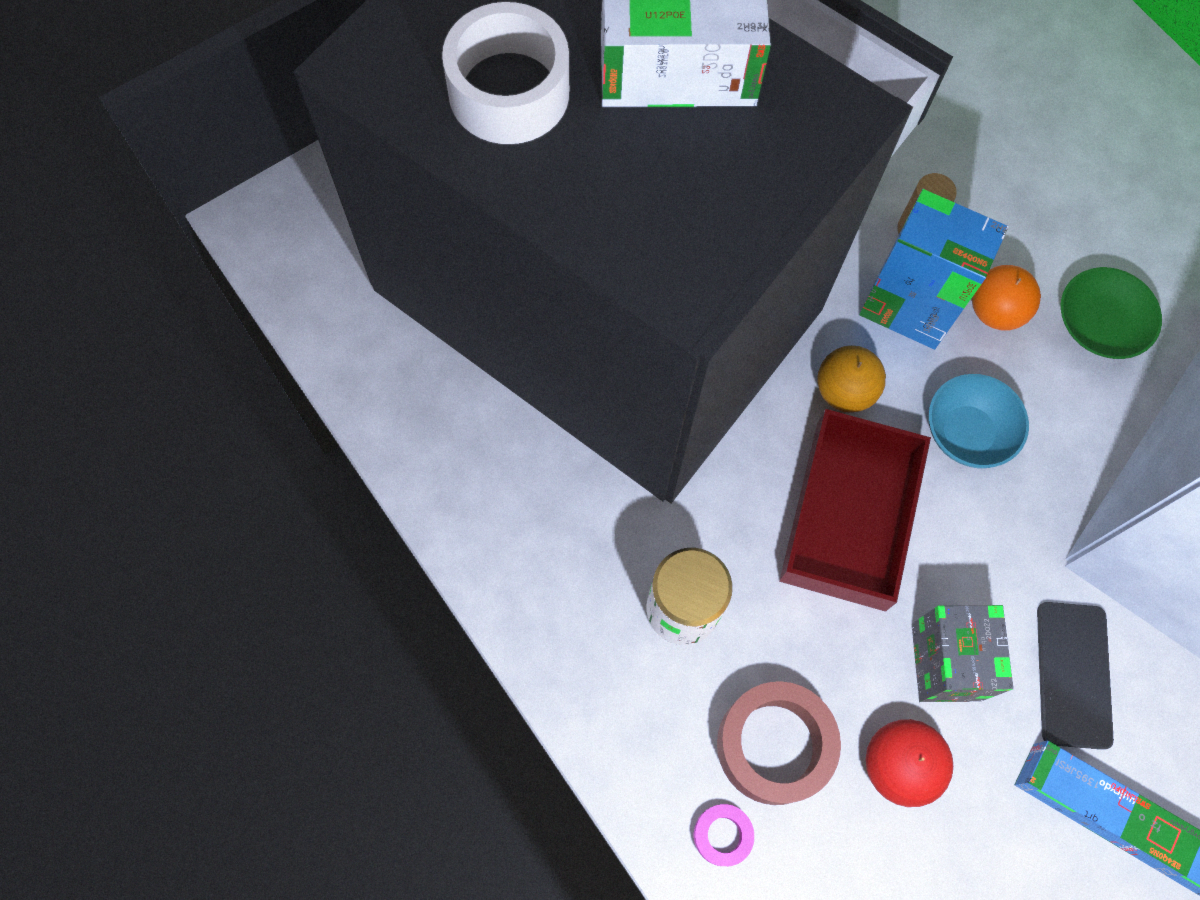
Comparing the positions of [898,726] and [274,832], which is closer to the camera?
[898,726]

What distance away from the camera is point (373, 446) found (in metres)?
1.24

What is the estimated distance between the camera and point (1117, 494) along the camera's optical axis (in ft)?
3.88

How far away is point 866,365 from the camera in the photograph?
1205mm

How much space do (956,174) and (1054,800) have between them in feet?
2.28

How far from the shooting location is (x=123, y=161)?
228.0 cm

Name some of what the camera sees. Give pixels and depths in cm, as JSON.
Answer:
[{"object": "tray", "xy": [856, 510], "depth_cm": 121.8}]

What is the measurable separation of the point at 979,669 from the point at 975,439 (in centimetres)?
27.6

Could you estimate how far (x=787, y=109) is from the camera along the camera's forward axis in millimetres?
941

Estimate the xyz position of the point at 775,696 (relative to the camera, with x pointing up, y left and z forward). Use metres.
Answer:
(-0.233, -0.166, 1.110)

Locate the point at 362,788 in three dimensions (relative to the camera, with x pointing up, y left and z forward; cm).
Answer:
(-55.0, 38.6, 190.7)

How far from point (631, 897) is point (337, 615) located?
0.67 metres

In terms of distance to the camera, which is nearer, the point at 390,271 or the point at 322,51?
the point at 322,51

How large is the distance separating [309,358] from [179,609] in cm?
91.2

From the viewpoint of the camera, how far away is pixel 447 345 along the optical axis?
4.180ft

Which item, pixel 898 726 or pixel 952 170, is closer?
pixel 898 726

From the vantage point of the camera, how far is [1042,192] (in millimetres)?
1350

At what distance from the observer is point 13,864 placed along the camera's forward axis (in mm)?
1860
